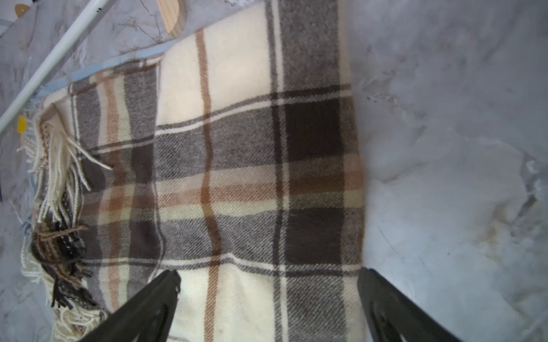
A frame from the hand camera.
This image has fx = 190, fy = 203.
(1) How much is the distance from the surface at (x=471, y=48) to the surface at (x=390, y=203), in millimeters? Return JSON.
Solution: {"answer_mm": 120}
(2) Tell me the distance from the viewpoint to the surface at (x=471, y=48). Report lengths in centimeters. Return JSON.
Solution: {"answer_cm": 14.0}
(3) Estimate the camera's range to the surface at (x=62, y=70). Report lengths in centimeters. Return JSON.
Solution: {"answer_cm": 33.8}
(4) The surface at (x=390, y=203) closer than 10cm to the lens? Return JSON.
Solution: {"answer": false}
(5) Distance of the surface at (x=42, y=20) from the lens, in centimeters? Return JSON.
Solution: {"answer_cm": 36.9}
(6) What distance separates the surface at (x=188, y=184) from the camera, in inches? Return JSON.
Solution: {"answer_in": 7.4}
